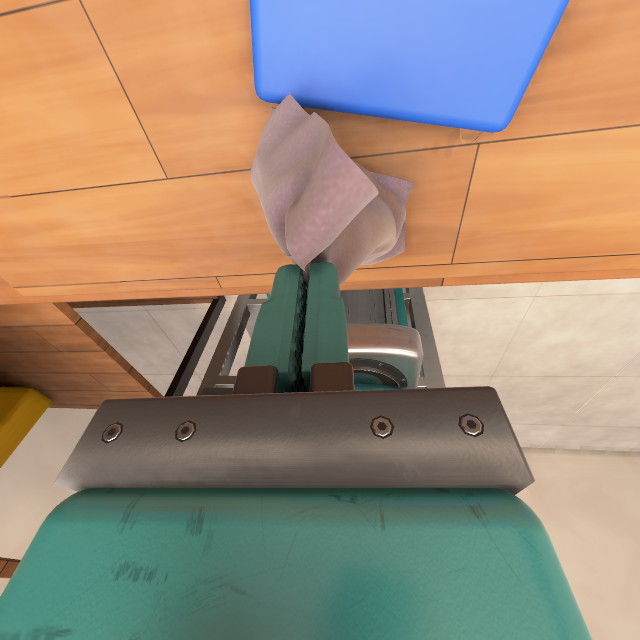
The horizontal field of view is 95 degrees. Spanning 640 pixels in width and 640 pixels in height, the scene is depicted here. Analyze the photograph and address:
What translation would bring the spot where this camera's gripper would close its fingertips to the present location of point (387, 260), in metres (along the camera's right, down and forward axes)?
(0.073, -0.051, 0.170)

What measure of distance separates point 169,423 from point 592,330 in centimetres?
177.4

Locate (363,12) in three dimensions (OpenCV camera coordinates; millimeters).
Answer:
(24, -166, 157)

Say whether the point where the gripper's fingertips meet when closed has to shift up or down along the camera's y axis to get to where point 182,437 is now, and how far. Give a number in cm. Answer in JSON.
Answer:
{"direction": "down", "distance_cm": 3.6}

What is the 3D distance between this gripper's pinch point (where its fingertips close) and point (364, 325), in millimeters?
270

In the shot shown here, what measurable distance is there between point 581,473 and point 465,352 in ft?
5.242

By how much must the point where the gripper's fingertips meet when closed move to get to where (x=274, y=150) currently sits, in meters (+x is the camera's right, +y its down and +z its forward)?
(-0.021, -0.082, 0.027)

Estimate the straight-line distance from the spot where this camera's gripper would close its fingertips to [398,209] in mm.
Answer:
159

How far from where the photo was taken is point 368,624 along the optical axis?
41 mm

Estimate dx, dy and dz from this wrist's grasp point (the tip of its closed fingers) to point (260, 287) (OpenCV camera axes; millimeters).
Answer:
(-71, -31, 234)

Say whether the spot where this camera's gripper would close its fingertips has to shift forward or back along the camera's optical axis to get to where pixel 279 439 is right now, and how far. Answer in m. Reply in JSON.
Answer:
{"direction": "back", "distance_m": 0.070}

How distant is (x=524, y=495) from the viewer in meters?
2.062

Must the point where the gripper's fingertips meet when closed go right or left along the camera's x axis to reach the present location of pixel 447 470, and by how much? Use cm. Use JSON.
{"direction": "right", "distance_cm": 2.7}

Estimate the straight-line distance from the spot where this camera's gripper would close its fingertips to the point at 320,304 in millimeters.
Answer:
34

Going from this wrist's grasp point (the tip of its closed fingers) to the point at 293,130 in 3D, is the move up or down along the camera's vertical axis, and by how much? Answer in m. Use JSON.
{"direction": "up", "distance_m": 0.085}

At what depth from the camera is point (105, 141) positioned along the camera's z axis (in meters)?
0.242

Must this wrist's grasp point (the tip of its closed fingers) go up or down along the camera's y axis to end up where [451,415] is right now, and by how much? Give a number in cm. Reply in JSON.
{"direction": "down", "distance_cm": 3.0}

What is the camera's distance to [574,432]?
2024 millimetres

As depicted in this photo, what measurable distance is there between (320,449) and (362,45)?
8.43 inches

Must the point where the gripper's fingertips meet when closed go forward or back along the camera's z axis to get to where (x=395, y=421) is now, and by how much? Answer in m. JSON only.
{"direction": "back", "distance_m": 0.070}
